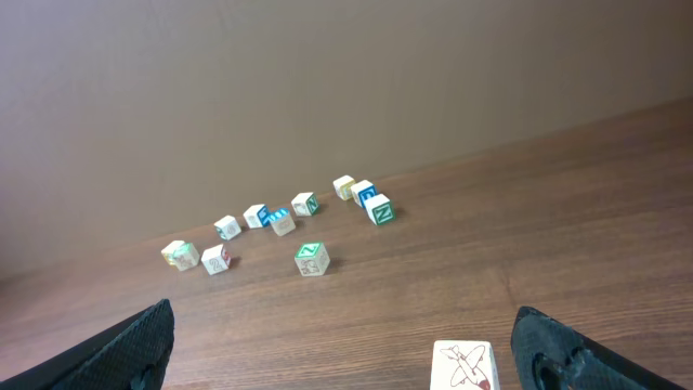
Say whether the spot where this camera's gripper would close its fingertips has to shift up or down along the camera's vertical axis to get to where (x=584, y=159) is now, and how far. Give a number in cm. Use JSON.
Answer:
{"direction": "up", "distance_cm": 8.2}

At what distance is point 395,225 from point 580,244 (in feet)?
0.706

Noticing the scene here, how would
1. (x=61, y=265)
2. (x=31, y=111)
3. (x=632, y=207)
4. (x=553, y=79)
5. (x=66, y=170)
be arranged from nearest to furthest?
(x=632, y=207)
(x=553, y=79)
(x=31, y=111)
(x=66, y=170)
(x=61, y=265)

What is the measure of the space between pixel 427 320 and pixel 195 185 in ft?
1.736

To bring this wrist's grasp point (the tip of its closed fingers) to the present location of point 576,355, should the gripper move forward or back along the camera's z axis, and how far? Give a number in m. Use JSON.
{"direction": "back", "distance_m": 0.026}

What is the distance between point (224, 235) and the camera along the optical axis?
615 millimetres

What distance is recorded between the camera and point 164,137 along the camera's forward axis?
64.0 cm

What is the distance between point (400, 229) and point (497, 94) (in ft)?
0.927

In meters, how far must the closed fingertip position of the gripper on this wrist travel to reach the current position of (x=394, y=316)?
0.266

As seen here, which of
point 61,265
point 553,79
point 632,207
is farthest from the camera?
point 61,265

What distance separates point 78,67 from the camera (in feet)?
1.936

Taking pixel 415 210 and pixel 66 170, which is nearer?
pixel 415 210

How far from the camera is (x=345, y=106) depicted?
1.933ft

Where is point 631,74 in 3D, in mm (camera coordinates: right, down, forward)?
(442, -184, 531)

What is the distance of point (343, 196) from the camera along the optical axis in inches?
23.87

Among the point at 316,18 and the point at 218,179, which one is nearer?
the point at 316,18

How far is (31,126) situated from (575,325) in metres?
0.884

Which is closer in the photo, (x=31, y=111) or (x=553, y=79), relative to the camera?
(x=553, y=79)

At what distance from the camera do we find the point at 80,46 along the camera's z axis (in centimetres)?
57.3

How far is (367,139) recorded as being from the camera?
61.3 cm

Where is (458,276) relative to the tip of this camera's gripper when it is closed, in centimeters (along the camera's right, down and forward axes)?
(11.9, 5.0, 26.6)

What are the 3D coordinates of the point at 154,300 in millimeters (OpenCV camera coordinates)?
(-281, 158, 518)

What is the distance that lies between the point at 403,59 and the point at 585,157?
29.6 centimetres

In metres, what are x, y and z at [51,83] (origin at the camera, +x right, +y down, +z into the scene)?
(-0.511, -0.194, 0.608)

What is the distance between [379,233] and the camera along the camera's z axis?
1.578 feet

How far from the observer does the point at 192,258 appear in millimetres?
571

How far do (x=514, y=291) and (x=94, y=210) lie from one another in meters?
0.797
